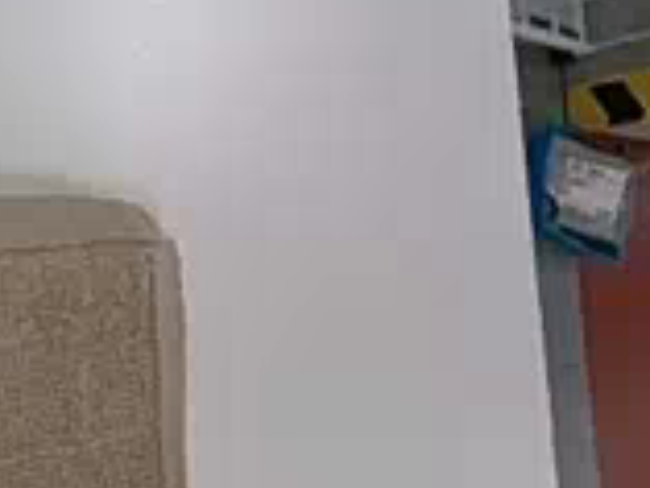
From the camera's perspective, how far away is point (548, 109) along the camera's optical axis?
2.042 m

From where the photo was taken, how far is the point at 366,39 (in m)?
0.358

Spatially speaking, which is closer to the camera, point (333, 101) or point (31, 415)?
point (31, 415)

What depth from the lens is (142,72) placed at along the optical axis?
0.281 m

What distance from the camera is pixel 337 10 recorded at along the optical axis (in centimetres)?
34.8

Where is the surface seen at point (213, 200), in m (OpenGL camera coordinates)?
(-0.037, 0.015, -0.298)

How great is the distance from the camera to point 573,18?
2.015 m

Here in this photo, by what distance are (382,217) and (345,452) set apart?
9.1cm

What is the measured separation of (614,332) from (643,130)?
49.8cm

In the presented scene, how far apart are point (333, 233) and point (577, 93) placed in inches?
73.60

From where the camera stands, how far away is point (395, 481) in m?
0.347

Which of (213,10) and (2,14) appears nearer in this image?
(2,14)

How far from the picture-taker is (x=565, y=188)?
191.4 cm

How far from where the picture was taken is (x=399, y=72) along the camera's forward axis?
37.1 centimetres

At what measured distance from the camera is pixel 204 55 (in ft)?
0.983

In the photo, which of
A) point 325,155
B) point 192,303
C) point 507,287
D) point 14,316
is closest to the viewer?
point 14,316

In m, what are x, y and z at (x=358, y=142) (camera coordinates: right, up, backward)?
(0.013, 0.040, -0.351)

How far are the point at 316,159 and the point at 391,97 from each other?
0.052 m

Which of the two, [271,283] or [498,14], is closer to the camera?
[271,283]

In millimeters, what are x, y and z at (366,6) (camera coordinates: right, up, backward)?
(16, 96, -359)

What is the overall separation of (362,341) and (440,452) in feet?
0.205

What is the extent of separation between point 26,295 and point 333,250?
5.02 inches

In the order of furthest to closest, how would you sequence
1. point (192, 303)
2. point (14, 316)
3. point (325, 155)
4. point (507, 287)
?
point (507, 287) → point (325, 155) → point (192, 303) → point (14, 316)
